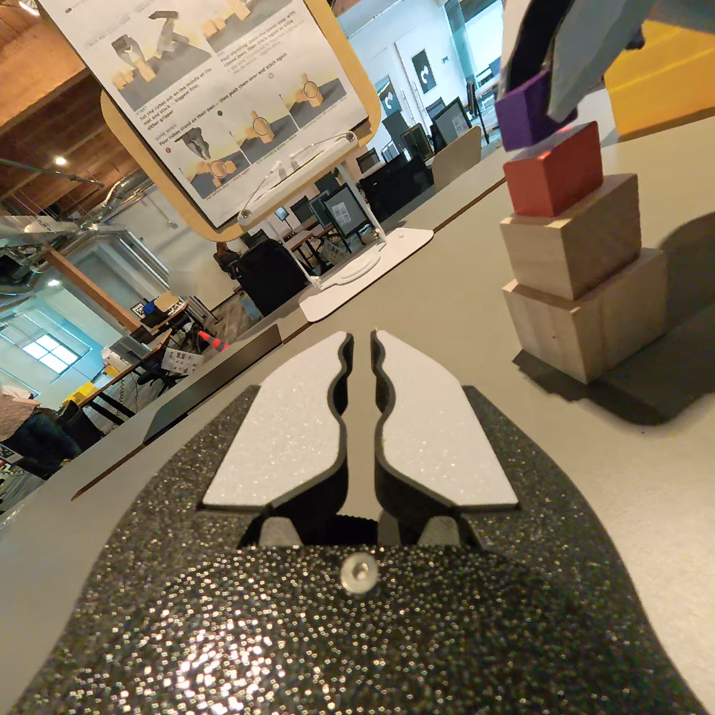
Tell me the distance from the camera to the largest wooden cube at (x=586, y=320).
A) 695 millimetres
B) 246 millimetres
C) 146 millimetres
D) 414 millimetres
C
Are the camera and the red cube at (x=552, y=168) less than 51 millimetres apart?
A) No
B) Yes
A
What's the range from the camera to the grey table at (x=634, y=514)?
A) 172 millimetres
B) 119 millimetres
B
Estimate how far from the lens the mid-sized plain wooden cube at (x=570, y=236) is.
A) 131 millimetres
B) 63 millimetres
A
Tell me the distance from the viewpoint to the point at (x=210, y=59).
A) 424 millimetres
B) 208 millimetres
A
